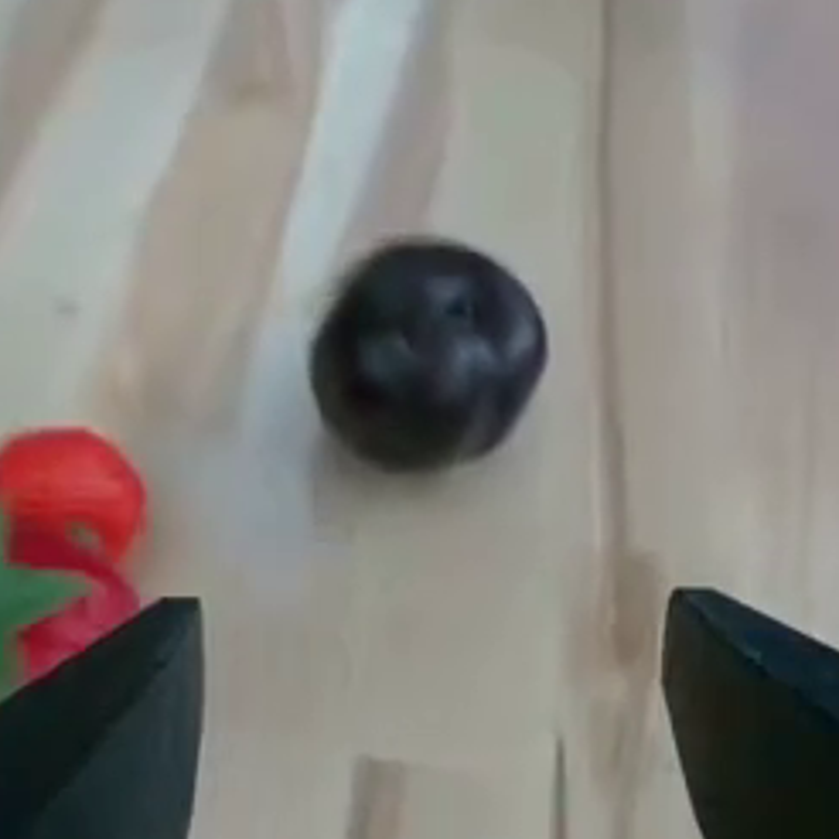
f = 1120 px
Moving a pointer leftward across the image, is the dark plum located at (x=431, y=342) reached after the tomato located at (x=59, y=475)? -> No.
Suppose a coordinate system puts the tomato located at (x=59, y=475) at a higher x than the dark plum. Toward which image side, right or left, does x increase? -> Left.
